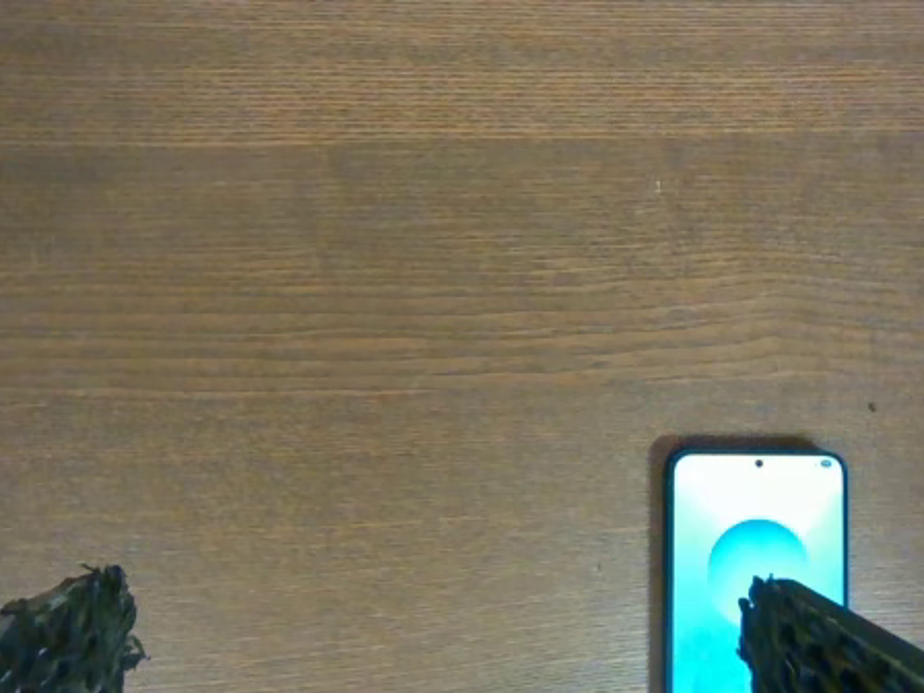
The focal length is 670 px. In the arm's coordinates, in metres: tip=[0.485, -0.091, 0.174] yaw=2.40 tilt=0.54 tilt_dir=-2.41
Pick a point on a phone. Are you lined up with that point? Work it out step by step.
Phone: pixel (757, 502)
Where the gripper would land: (421, 491)
Gap right in the image ≈ 0.140 m
Gap up in the image ≈ -0.005 m
Image right, in the arm's axes = (cos(yaw), sin(yaw)) = (cos(2.40), sin(2.40)) = (-0.737, 0.675)
Image up, in the arm's axes = (-sin(yaw), cos(yaw)) = (-0.675, -0.737)
Move = gap right × image right + gap up × image up = 0.140 × (-0.737, 0.675) + (-0.005) × (-0.675, -0.737) = (-0.100, 0.098) m
Target = tip + move = (0.485, -0.091) + (-0.100, 0.098) = (0.385, 0.007) m
Length of the move = √((-0.100)² + 0.098²) = 0.140 m
Lined up (within 0.02 m)? 0.140 ≥ 0.02, so no
